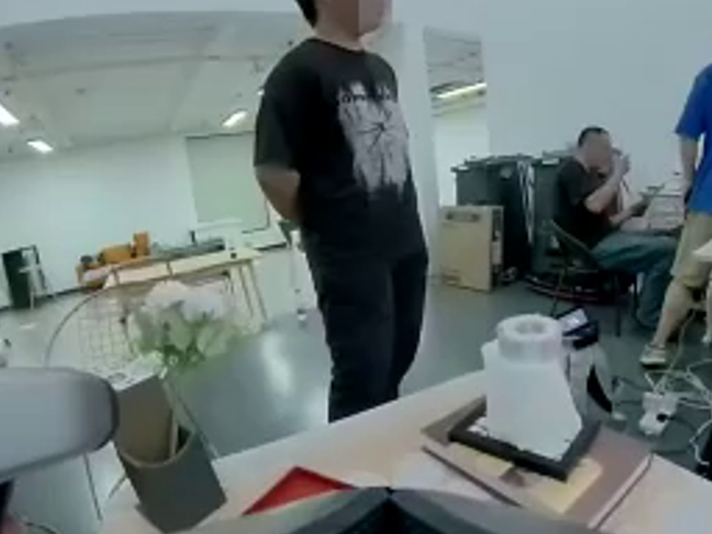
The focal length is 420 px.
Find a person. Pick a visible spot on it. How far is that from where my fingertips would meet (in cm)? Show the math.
Where the fingertips would meet: at (371, 473), depth ≈ 10.7 cm
Person: at (349, 207), depth ≈ 101.2 cm
Forward = object depth - fingertip depth = 101.2 - 10.7 = 90.5 cm
Right of the fingertips ≈ -11.2 cm
Down from the fingertips ≈ -22.0 cm
Straight-line distance = √(forward² + right² + down²) = √(90.5² + (-11.2)² + (-22.0)²) = 93.8 cm
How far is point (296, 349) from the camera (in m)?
2.642
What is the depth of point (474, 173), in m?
3.265
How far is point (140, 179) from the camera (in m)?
4.763
